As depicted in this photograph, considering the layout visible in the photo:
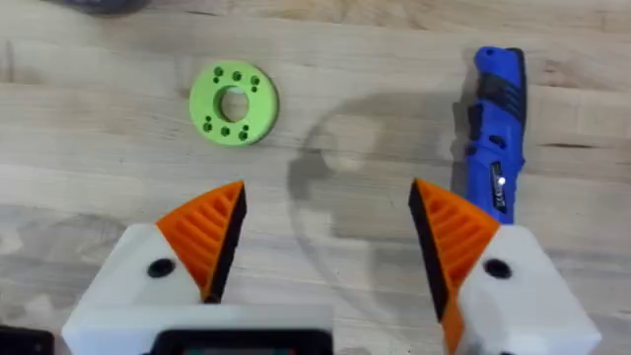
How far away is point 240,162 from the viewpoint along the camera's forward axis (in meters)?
0.394

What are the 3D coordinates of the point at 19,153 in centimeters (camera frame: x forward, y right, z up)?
(40.9, -34.2, 2.1)

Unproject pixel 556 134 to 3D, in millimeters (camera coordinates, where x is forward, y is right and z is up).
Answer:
(370, 243, 39)

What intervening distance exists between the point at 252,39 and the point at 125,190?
0.220m

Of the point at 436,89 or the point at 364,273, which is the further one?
the point at 364,273

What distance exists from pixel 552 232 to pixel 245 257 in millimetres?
332

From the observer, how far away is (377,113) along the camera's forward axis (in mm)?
379

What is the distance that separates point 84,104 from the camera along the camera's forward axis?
0.398 m

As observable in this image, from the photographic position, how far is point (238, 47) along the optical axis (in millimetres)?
381

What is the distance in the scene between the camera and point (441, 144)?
37.8 cm

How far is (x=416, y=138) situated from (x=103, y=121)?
0.343 meters

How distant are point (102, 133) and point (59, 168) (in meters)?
0.066

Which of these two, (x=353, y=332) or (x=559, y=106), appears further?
(x=353, y=332)

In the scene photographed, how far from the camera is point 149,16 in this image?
0.383 metres

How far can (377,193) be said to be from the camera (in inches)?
15.29

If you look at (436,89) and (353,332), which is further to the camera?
(353,332)

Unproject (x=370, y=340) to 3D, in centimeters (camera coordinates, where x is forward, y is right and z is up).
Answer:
(40.8, 5.7, -19.1)

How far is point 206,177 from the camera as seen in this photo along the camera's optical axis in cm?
39.9

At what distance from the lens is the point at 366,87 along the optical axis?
0.377 m

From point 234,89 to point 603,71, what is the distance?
0.374 metres

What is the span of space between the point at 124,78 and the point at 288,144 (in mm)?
192
